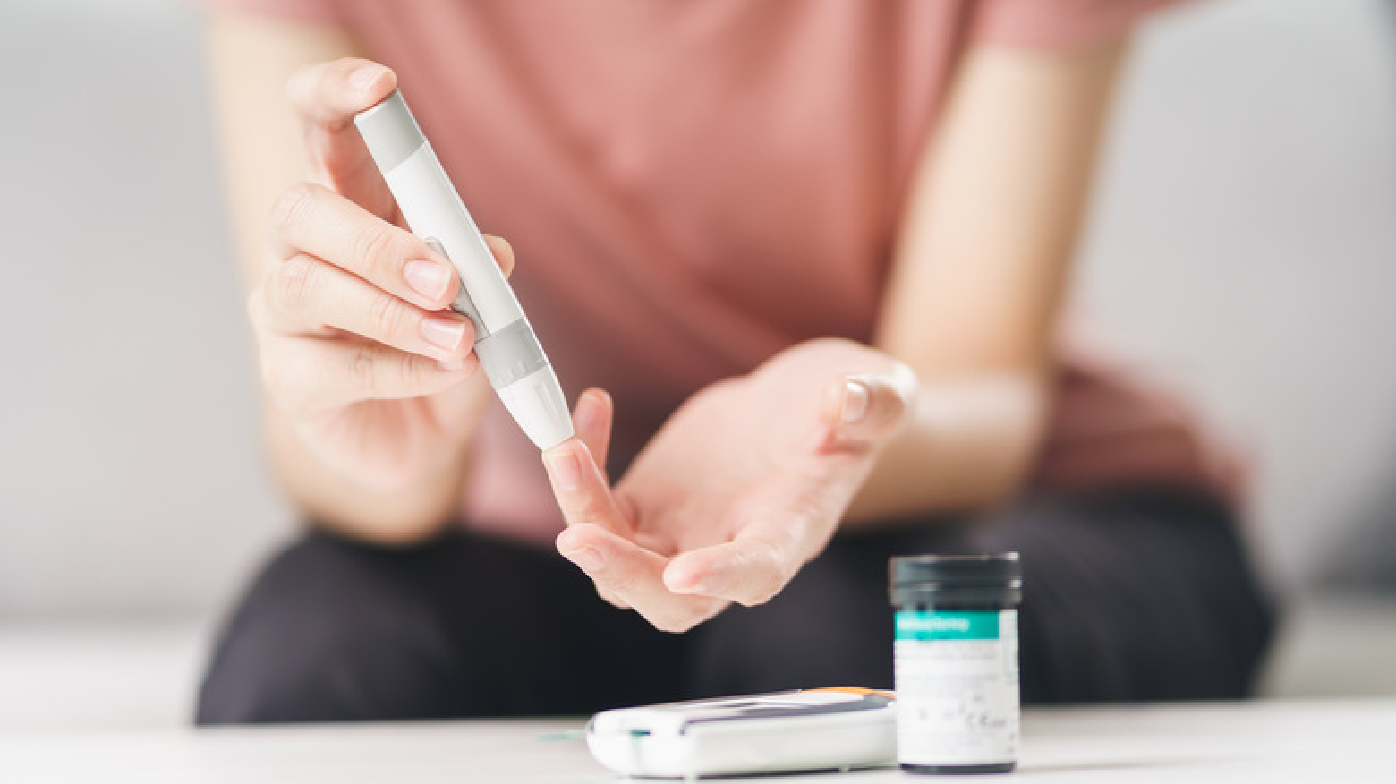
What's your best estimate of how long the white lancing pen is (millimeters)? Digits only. 99
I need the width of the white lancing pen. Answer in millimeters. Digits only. 16
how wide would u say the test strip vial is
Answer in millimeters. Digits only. 30
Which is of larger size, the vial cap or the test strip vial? test strip vial
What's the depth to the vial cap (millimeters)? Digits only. 496
